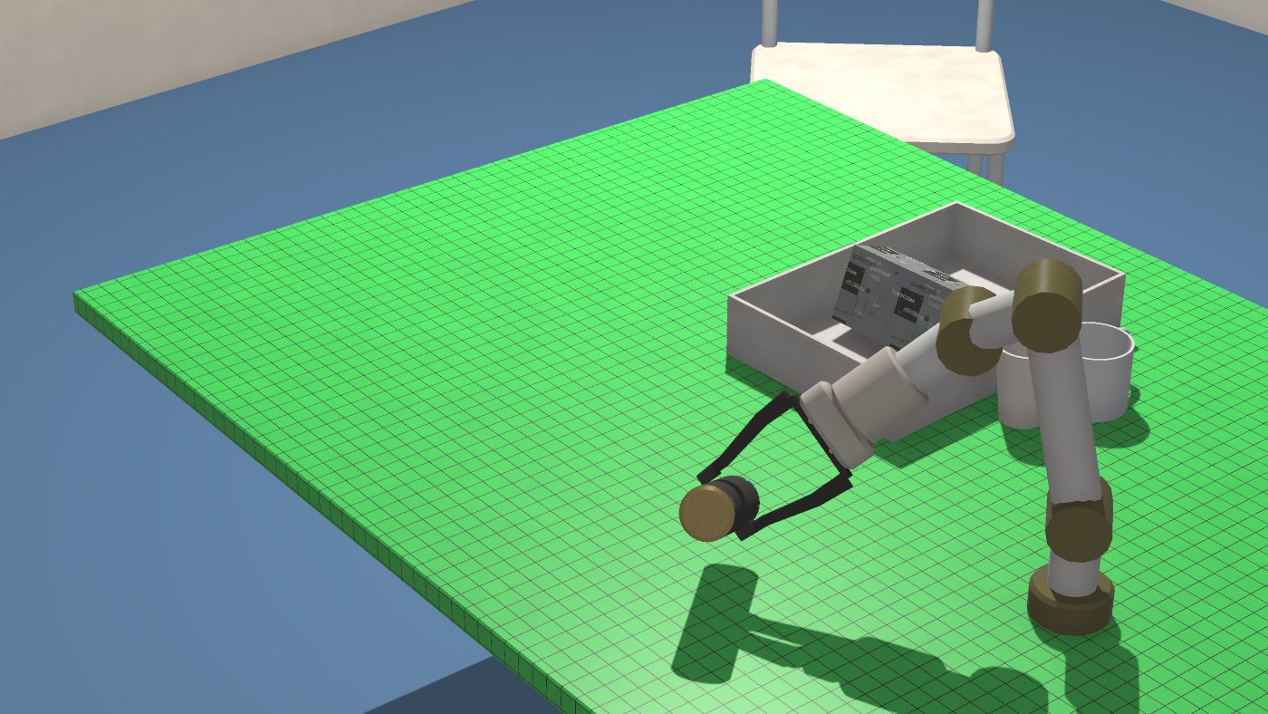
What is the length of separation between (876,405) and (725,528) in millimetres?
180

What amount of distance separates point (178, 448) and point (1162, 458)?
75.41 inches

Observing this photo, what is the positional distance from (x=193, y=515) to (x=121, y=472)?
0.613ft

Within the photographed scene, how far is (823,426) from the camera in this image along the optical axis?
220.5 centimetres

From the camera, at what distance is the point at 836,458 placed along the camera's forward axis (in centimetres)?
221.0

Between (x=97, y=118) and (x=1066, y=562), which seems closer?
(x=1066, y=562)

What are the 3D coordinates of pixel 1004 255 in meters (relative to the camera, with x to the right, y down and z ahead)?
(0.445, -0.121, 2.824)

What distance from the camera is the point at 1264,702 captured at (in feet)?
6.936

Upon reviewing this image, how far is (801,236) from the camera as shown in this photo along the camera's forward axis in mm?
2947

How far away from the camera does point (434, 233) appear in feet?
9.702

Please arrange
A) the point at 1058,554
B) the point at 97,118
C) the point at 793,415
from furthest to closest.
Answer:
the point at 97,118, the point at 793,415, the point at 1058,554

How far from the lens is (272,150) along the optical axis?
4931mm

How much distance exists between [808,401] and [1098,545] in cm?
29.7

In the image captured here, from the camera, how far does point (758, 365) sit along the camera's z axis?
104.12 inches

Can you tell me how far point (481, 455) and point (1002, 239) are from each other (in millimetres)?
729

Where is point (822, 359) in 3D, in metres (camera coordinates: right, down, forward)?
(0.205, 0.002, 2.555)

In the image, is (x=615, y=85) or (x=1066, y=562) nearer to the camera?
(x=1066, y=562)

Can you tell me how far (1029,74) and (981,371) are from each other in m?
3.240

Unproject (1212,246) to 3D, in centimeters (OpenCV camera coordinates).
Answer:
(111.2, -21.2, 452.9)

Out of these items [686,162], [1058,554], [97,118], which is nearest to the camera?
[1058,554]

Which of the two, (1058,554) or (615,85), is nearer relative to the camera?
(1058,554)

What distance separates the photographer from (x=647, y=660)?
2.171 m

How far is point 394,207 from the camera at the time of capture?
9.915ft
